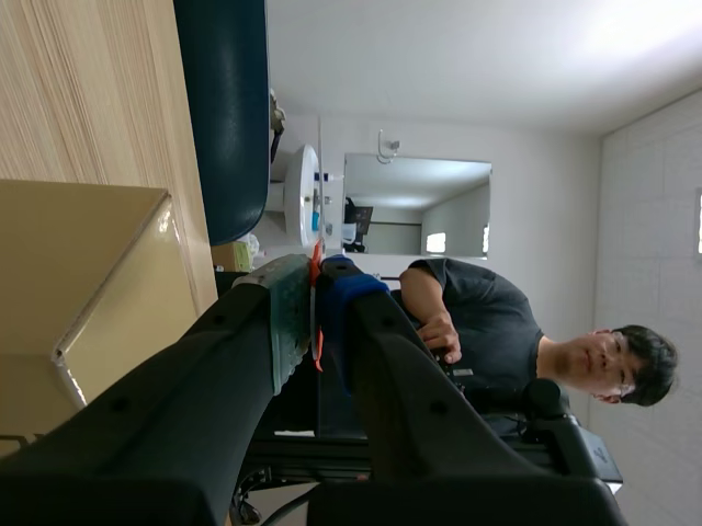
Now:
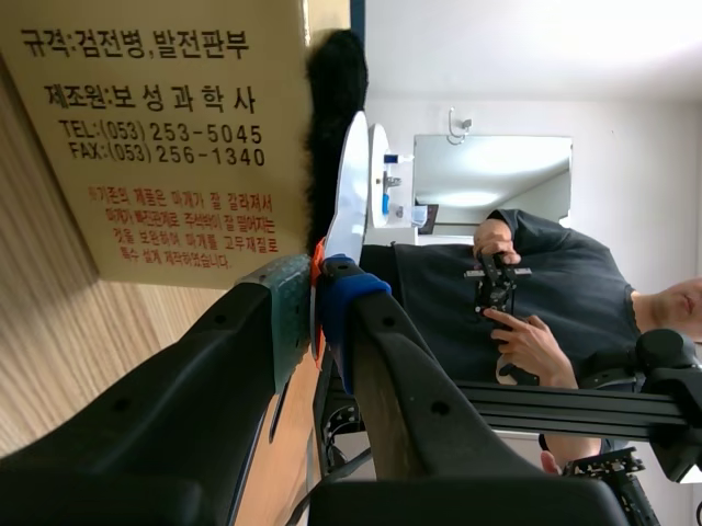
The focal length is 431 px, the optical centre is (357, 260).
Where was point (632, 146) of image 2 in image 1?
[544, 172]
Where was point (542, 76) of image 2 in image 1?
[464, 105]
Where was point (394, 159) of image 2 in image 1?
[324, 177]
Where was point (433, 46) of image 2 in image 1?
[361, 73]
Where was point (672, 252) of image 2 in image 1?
[576, 270]
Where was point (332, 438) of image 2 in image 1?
[246, 496]
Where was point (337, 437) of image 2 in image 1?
[251, 494]
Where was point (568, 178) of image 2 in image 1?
[488, 199]
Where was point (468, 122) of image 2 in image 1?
[397, 143]
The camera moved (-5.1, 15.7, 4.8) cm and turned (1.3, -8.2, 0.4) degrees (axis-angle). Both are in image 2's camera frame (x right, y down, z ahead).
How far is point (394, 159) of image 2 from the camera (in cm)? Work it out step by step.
Same point in image 1: (324, 177)
Lens distortion: small
Corrected for the turn = (324, 177) rotated by (-1.3, 8.2, -0.4) degrees = (385, 187)
Parallax in y = 187 − 159 = 28 px
Pixels from centre = 187 − 260 = -73 px
Depth = (focal length × move down − pixels from centre × move ahead) / parallax = (431 × 15.7 − (-73) × 4.8) / 28 = (6766.7 − (-350.4)) / 28 = 7117.1 / 28 = 254.2 cm
